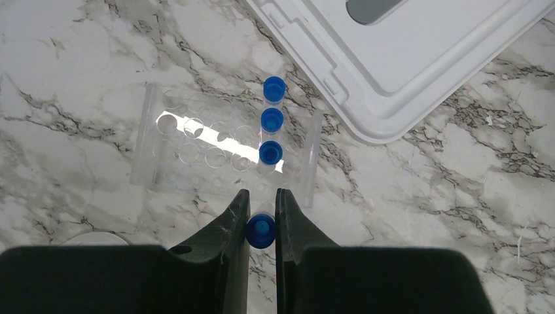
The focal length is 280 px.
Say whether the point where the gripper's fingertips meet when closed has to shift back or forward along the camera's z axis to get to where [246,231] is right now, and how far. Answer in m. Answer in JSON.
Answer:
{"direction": "back", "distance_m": 0.042}

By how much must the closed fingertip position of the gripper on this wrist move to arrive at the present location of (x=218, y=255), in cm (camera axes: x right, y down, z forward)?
(-0.7, 0.3, -8.5)

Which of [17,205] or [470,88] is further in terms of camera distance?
[470,88]

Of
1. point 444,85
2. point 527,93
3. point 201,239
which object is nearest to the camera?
point 201,239

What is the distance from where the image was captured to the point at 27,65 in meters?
0.233

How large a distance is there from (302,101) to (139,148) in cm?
14.5

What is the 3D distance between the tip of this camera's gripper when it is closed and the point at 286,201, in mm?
30

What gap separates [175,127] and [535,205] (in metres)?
0.336

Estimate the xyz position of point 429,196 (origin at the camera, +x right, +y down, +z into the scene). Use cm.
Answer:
(13.5, 3.3, 25.5)

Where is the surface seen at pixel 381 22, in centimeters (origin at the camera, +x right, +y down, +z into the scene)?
(8.9, -12.1, 24.8)

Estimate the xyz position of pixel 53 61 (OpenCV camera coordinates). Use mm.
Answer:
(-191, -83, 235)

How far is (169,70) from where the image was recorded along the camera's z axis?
24.3 cm

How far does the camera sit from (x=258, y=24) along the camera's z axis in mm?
253

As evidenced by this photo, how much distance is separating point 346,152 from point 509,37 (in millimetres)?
187

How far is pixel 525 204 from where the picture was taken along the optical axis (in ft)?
0.861

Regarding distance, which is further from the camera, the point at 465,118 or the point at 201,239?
the point at 465,118

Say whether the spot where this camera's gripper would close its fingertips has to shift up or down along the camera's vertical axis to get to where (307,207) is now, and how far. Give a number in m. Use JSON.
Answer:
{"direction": "down", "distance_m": 0.021}

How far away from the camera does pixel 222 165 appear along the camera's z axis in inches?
9.47

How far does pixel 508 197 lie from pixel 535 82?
117 mm

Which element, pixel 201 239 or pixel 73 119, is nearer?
pixel 201 239

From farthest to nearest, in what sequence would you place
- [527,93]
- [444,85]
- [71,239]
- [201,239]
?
[527,93]
[444,85]
[71,239]
[201,239]

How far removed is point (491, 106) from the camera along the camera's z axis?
0.267 meters

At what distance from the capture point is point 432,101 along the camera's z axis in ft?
0.813

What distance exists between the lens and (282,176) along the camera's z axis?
0.244 metres

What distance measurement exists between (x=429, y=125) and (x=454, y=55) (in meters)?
0.066

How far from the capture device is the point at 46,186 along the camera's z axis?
0.227 meters

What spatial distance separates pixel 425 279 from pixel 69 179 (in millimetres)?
273
